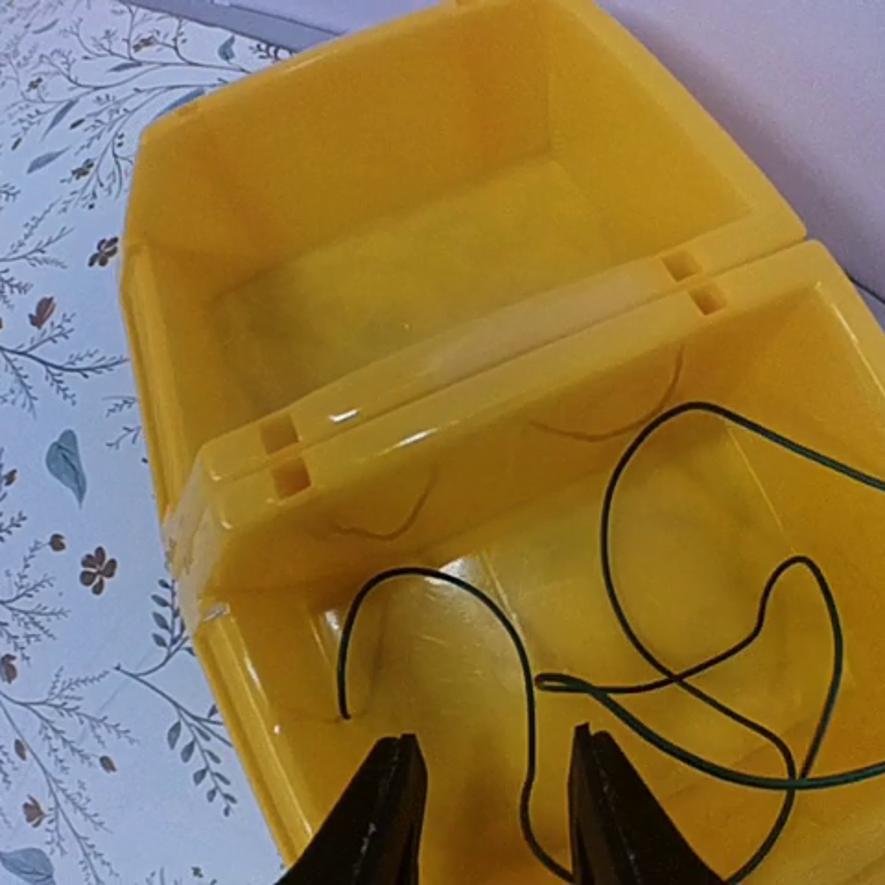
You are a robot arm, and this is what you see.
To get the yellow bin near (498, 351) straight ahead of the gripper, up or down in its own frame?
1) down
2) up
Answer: 2)
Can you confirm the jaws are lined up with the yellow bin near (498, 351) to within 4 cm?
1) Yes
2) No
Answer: 2)
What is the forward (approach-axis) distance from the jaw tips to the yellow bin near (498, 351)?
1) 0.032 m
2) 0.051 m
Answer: 2)
